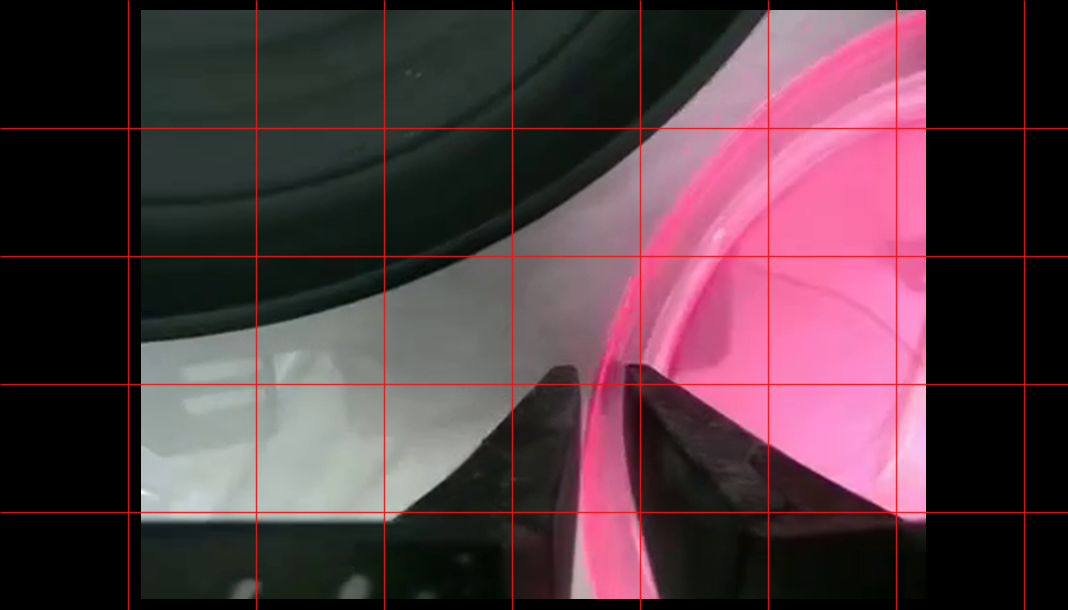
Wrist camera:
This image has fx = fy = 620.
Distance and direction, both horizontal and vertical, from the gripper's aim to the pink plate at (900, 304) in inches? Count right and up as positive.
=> [2.4, 0.4]
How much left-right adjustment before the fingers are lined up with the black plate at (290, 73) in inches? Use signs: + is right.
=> -1.8
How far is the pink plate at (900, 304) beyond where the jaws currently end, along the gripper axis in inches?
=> 0.7
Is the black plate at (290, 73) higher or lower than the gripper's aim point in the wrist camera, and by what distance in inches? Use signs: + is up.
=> 2.1
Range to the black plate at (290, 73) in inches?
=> 3.5
